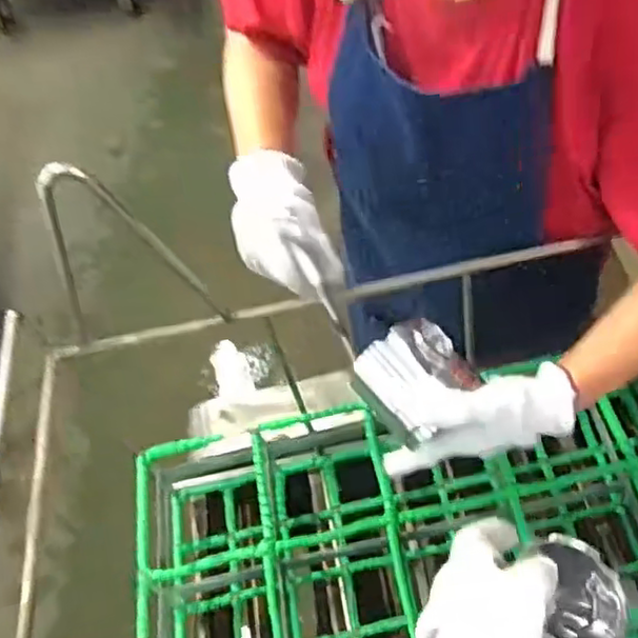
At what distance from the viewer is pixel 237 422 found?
91.6cm

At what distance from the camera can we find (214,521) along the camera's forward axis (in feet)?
2.812

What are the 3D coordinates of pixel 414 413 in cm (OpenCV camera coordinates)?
(8.4, 8.3, 57.4)

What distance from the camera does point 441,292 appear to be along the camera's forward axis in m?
0.714

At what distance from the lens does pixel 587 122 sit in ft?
1.885

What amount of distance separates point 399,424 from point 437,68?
11.68 inches

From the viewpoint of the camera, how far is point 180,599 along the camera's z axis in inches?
29.57

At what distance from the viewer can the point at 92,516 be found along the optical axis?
5.677 ft

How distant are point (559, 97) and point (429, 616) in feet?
1.376

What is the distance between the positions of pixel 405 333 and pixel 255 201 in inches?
8.95

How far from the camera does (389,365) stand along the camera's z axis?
0.590 metres

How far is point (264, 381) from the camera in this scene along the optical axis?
3.070 feet

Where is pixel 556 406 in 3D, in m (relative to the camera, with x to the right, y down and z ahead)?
(0.206, 0.077, 0.560)

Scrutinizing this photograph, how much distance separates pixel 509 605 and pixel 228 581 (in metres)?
0.456

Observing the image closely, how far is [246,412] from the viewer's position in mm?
920

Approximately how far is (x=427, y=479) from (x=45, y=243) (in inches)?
76.42

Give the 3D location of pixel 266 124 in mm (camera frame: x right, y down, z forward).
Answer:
(-44, -187, 772)
